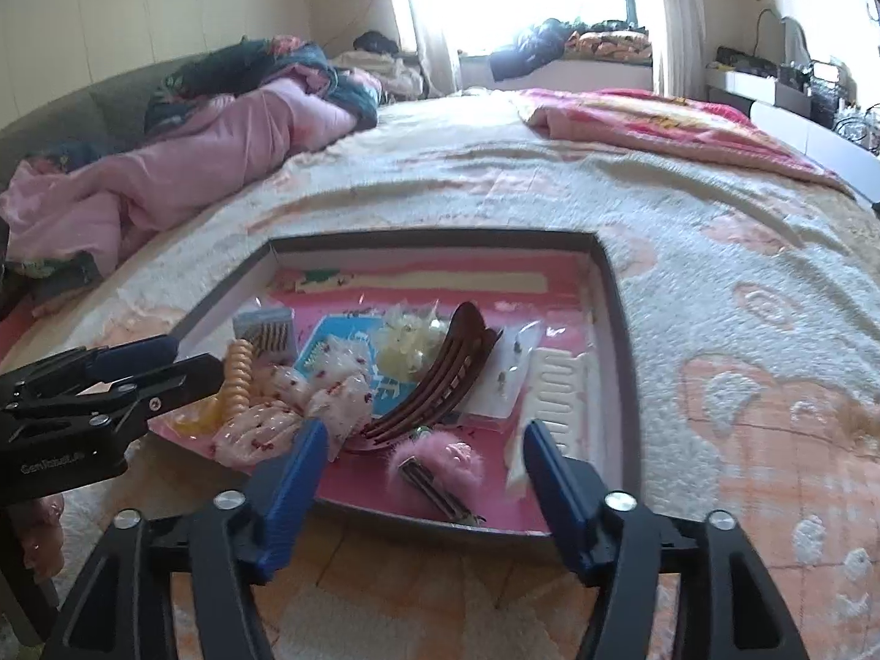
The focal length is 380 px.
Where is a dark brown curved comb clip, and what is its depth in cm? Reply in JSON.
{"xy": [440, 384], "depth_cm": 19.1}
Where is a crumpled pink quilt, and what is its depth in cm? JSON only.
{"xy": [195, 168], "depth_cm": 62.4}
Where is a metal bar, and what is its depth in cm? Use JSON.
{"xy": [437, 491], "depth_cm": 13.6}
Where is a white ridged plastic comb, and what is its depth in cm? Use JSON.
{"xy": [556, 384], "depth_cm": 15.3}
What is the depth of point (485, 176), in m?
0.478
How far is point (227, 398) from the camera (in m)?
0.189
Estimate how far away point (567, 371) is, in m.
0.157
